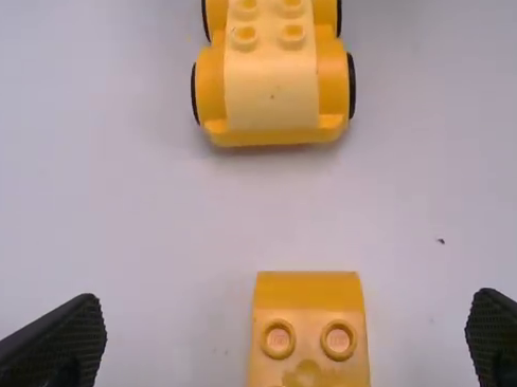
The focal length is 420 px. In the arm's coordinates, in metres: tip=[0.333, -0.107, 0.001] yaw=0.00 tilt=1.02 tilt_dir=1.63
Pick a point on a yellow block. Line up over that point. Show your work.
Yellow block: at (309, 361)
Where the gripper would land: (295, 331)
Offset right in the picture ≈ 0.004 m
Offset up in the picture ≈ -0.008 m
Picture right, in the arm's axes = (cos(yaw), sin(yaw)) = (cos(0.00), sin(0.00)) = (1.000, 0.000)
Picture up, in the arm's axes = (-sin(yaw), cos(yaw)) = (0.000, 1.000)
Move = offset right × picture right + offset up × picture up = 0.004 × (1.000, 0.000) + (-0.008) × (0.000, 1.000) = (0.004, -0.008) m
New position = tip + move = (0.333, -0.107) + (0.004, -0.008) = (0.337, -0.115) m
Length of the move = √(0.004² + (-0.008)²) = 0.009 m
Already lined up (within 0.02 m)? 0.009 < 0.02, so yes
